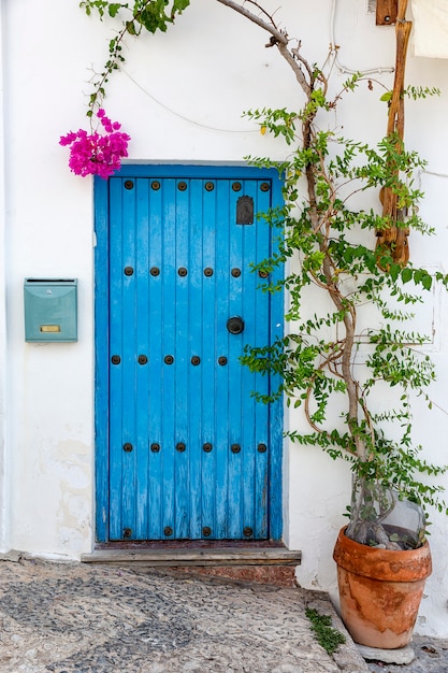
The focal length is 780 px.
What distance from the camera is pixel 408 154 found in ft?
12.5

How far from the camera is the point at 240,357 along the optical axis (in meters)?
3.88

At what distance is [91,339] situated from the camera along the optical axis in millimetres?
4012

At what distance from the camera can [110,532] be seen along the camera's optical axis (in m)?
4.22

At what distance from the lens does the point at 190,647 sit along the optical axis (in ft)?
10.9

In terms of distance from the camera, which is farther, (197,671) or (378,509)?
(378,509)

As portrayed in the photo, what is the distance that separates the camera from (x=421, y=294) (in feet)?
13.3

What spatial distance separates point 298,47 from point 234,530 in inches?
99.0

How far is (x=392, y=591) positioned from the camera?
144 inches

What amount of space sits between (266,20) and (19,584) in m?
3.01

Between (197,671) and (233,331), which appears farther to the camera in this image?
(233,331)

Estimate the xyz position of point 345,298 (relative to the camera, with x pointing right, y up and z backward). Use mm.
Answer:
(592, 186, -3830)

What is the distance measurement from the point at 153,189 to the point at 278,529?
6.36 feet

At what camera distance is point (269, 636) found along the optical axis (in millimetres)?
3467

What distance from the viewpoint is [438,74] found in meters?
4.00

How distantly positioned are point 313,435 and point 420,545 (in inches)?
28.8

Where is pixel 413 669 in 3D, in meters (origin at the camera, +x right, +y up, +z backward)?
(0.89, -1.56, -3.69)

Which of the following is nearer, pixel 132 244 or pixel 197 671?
pixel 197 671

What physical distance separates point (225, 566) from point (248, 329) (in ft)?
4.07

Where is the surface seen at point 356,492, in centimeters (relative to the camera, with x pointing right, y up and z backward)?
(65, -77, -388)

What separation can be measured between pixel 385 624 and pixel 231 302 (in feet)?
5.77
